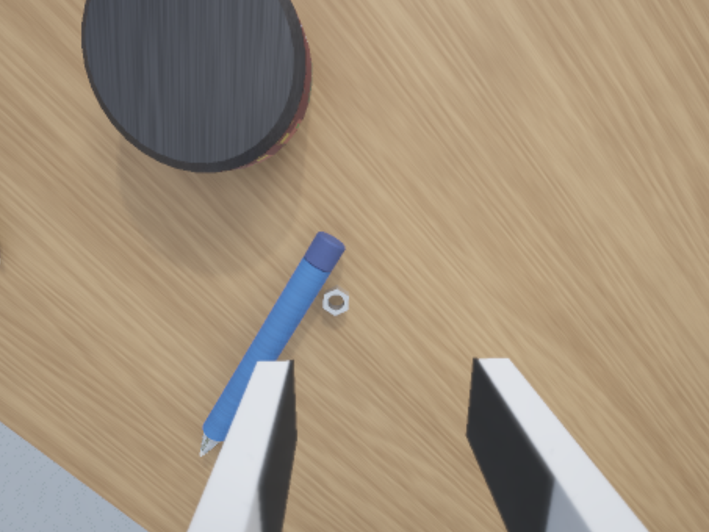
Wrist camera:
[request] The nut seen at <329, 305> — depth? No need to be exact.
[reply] 213 millimeters
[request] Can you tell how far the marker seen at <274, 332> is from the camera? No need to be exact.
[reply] 206 millimeters
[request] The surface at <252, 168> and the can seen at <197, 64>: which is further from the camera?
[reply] the surface at <252, 168>
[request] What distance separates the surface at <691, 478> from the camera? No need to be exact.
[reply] 250 millimeters
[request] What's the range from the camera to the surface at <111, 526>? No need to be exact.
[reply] 1130 millimeters
